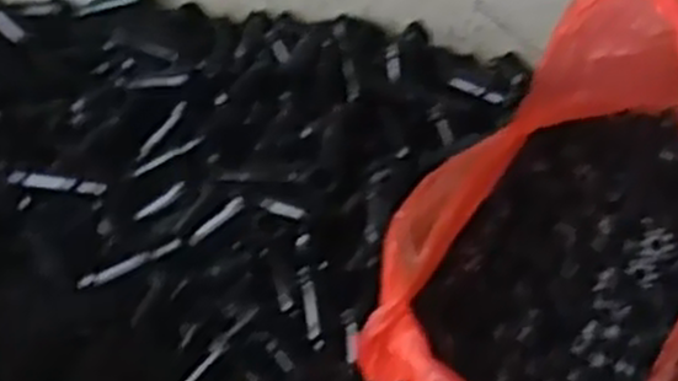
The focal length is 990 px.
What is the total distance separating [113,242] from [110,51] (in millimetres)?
205

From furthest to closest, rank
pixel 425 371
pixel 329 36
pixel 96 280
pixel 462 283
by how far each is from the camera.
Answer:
pixel 329 36 > pixel 96 280 > pixel 462 283 > pixel 425 371

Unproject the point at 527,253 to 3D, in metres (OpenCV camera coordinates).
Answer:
(0.111, 0.037, 0.576)

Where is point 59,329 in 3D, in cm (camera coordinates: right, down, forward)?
(-16.3, 8.2, 58.9)

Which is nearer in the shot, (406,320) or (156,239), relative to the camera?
(406,320)

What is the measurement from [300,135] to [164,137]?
0.099 metres

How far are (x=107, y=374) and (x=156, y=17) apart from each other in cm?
33.2

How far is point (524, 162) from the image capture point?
0.598m

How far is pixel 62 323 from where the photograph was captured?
59.5cm

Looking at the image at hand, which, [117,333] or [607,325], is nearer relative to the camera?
[607,325]

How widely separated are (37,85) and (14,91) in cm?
1.8

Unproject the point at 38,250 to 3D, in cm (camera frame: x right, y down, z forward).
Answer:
(-19.6, 3.9, 66.2)

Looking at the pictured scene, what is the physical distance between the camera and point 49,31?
801 mm

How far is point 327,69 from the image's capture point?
739 millimetres

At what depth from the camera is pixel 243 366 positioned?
571 millimetres

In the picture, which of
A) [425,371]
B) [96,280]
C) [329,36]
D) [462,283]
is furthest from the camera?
[329,36]

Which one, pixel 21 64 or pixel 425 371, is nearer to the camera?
pixel 425 371

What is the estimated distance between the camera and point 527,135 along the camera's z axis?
1.925 feet

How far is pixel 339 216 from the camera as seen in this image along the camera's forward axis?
24.59 inches

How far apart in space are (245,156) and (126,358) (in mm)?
175

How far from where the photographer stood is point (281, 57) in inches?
29.67

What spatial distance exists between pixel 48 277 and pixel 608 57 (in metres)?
0.372

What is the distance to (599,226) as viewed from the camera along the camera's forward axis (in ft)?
1.849
